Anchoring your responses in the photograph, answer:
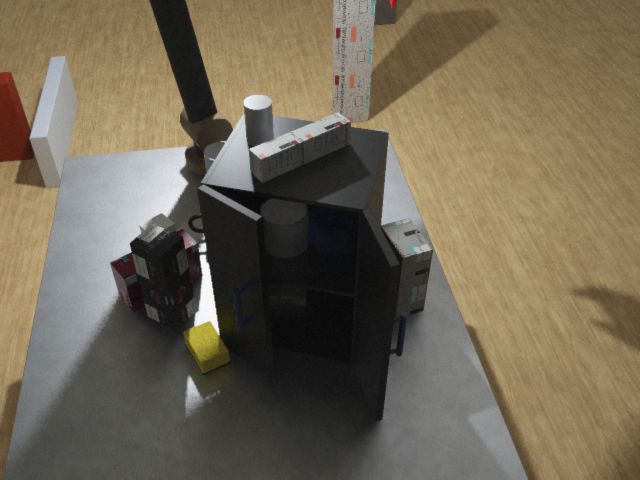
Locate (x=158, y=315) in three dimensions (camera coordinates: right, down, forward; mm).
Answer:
(-319, 149, 1355)

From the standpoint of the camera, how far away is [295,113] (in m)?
3.043

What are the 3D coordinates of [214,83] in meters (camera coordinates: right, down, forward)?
(-0.498, -0.738, 3.233)

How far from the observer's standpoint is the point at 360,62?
279.8cm

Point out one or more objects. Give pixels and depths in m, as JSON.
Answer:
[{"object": "box", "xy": [164, 275], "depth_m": 1.248}]

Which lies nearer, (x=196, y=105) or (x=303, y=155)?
(x=303, y=155)

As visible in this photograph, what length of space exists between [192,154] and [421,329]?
753 mm

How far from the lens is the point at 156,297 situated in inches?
51.75

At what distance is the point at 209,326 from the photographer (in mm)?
1312

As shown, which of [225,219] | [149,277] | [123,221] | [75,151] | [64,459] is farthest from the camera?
[75,151]

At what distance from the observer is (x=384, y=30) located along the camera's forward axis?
3641 millimetres

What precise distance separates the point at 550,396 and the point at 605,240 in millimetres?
747

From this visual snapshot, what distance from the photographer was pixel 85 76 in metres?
3.278

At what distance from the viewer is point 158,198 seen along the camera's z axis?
5.439 feet

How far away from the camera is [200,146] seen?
1657 millimetres

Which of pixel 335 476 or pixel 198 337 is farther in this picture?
pixel 198 337

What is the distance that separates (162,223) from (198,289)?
18.7 cm

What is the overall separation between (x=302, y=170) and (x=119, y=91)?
2.336 m
